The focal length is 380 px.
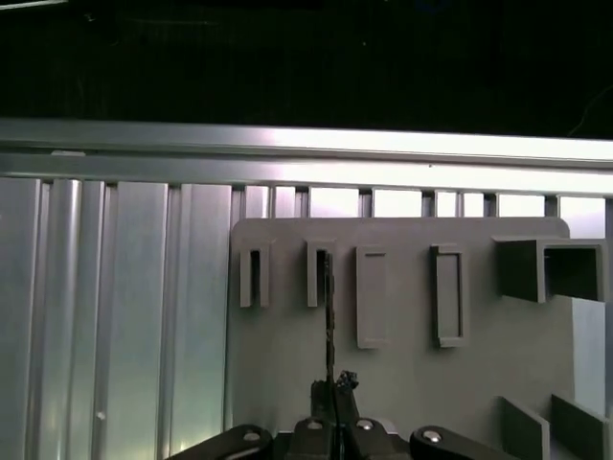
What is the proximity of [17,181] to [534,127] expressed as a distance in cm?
120.8

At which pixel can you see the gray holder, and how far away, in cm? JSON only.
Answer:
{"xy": [288, 384], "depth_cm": 22.5}

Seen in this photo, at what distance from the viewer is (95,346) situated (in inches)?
9.01

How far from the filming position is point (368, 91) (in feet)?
3.475

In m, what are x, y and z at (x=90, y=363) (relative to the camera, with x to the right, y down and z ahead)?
(-0.130, 0.078, 0.228)

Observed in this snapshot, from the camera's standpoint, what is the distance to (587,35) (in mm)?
1080

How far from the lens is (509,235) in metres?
0.232

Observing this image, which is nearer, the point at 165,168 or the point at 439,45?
the point at 165,168

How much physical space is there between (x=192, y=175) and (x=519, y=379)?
0.235 meters

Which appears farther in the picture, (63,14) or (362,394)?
(63,14)

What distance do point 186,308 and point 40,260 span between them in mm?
94

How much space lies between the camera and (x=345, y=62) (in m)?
1.062

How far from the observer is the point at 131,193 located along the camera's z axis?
9.15 inches

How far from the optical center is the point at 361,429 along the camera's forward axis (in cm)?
11.3

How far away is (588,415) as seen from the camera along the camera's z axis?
0.659 ft

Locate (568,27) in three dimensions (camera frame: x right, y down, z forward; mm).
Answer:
(756, -597, 1079)

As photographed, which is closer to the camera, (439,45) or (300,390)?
(300,390)

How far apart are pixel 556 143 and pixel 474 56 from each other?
0.997 m
